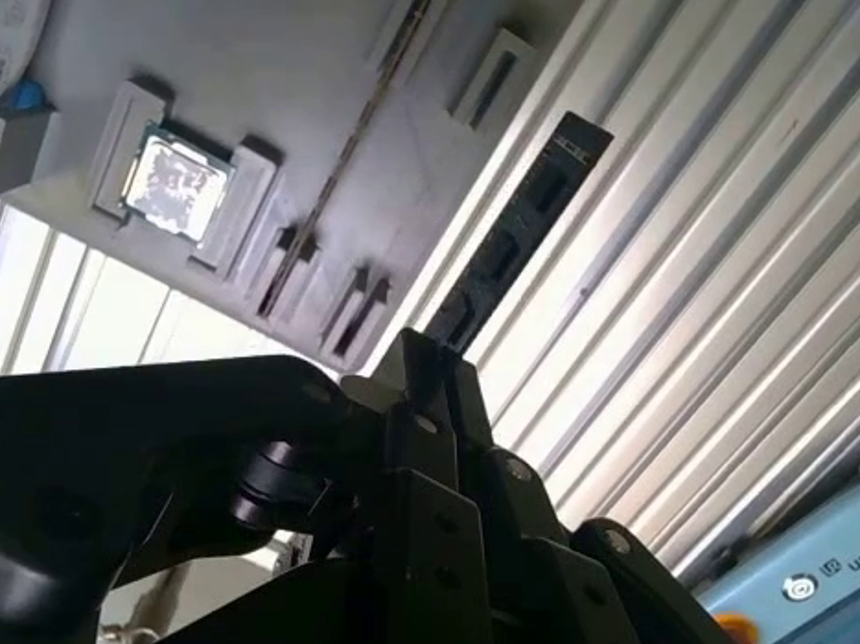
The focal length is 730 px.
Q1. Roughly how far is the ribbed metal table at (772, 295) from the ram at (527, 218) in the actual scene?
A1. 23.1 cm

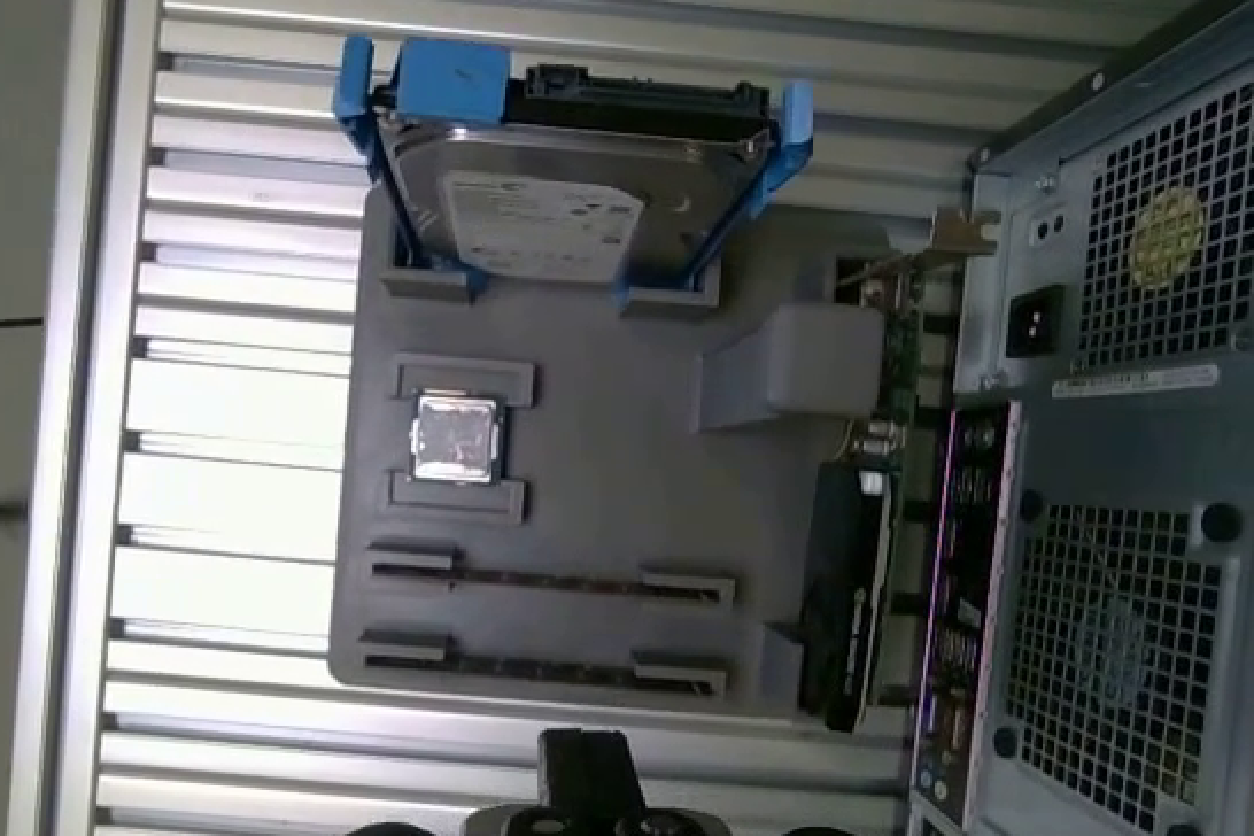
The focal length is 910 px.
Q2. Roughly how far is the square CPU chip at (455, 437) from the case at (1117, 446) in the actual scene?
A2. 22.2 cm

